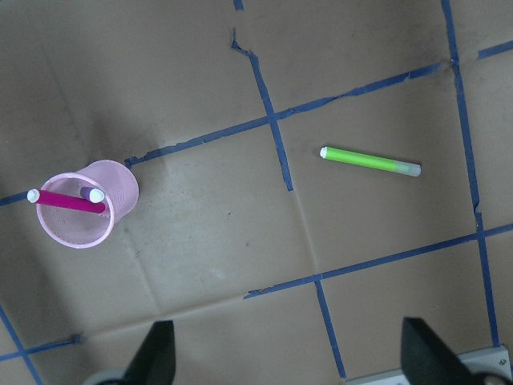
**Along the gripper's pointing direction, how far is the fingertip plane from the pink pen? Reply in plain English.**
24.7 centimetres along the approach axis.

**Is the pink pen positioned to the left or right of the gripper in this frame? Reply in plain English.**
Should be left.

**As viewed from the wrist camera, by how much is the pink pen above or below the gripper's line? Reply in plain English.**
Approximately 3.1 centimetres up.

